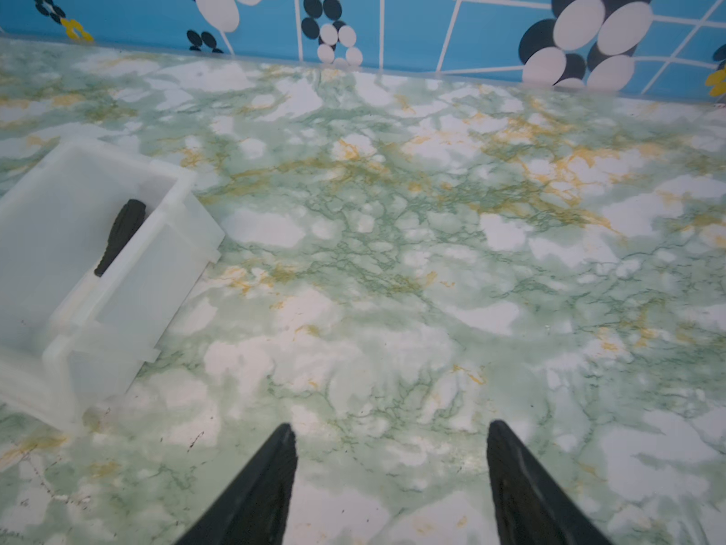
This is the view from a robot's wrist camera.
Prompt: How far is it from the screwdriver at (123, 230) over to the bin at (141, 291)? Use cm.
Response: I get 10.2 centimetres.

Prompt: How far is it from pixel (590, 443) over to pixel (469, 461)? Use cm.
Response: I get 9.3 centimetres.

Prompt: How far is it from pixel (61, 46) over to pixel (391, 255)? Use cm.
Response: I get 54.0 centimetres.

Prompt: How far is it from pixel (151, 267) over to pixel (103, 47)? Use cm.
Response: I get 40.7 centimetres.

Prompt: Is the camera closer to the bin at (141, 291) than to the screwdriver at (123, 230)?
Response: Yep.

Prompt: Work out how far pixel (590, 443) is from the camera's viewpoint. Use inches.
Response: Approximately 8.7 inches.

